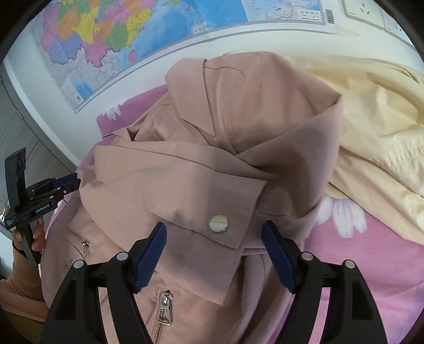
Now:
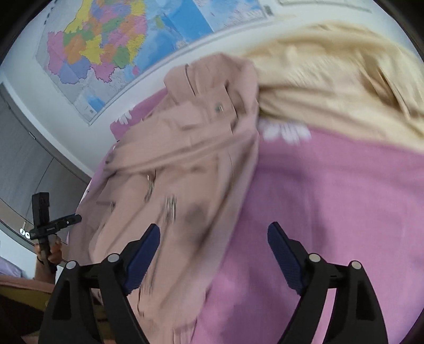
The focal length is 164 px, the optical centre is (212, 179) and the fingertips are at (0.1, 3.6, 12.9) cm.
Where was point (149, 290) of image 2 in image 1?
out of view
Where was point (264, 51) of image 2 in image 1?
[340, 79]
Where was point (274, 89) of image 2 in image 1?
[352, 155]
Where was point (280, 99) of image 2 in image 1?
[351, 171]
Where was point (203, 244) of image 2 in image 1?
out of view
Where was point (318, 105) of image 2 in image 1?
[394, 200]
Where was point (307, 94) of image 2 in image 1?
[390, 181]
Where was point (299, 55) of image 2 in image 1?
[389, 107]
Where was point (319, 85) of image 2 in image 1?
[412, 179]
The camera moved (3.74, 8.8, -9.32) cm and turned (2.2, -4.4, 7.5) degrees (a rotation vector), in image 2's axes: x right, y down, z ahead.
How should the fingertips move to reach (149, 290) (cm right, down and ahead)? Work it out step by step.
Match in image 1: out of view, so can't triangulate
Depth by eye ≈ 14.7 cm
Right of the camera ≈ -7.3 cm
Down from the camera ≈ 13.0 cm
Offset = (right, down, depth) − fingertips = (-7.3, 13.0, 14.7) − (0.1, 3.6, 12.9) = (-7.4, 9.4, 1.8) cm
Is that point where the fingertips would close? no
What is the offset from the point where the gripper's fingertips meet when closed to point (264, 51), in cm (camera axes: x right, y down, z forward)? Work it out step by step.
Match in image 1: (340, 79)
Lens distortion: too large to triangulate
Depth by eye ≈ 18.6 cm
Right of the camera ≈ 8.1 cm
Down from the camera ≈ -19.7 cm
Offset = (right, down, depth) − fingertips = (8.1, -19.7, 18.6) − (0.1, 3.6, 12.9) = (8.0, -23.3, 5.7) cm
Is that point where the fingertips would close? no
